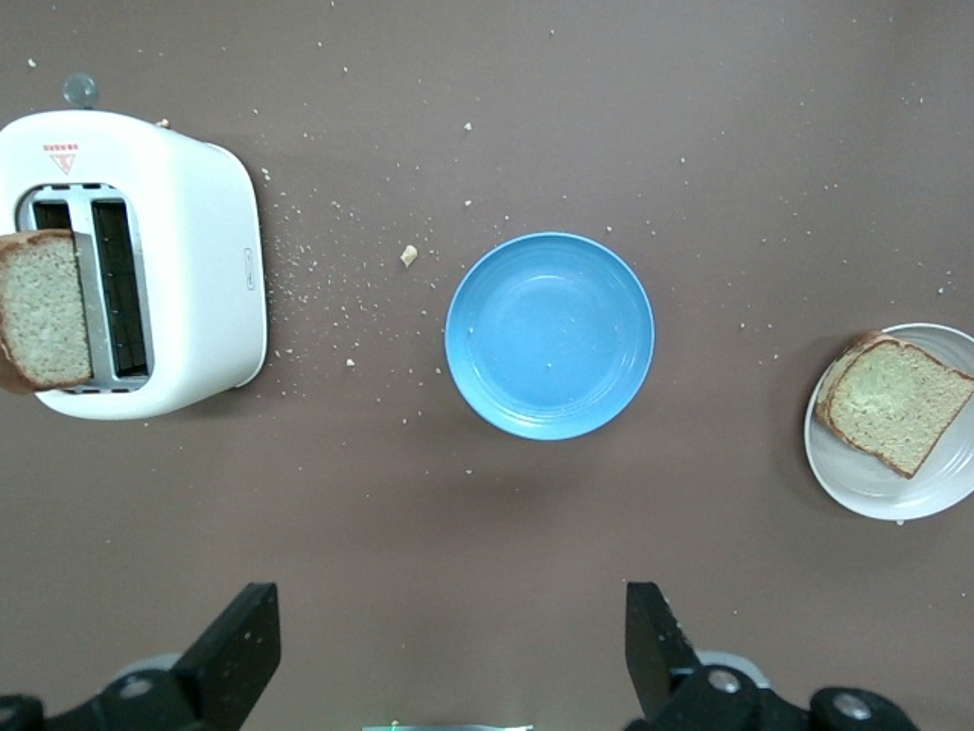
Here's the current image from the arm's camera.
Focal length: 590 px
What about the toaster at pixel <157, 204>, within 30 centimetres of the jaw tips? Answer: No
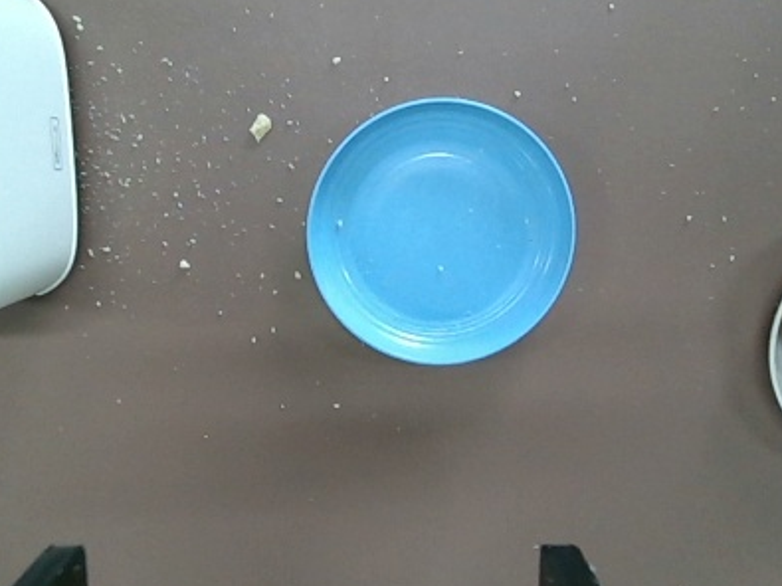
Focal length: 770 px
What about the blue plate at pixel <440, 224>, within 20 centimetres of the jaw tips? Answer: No
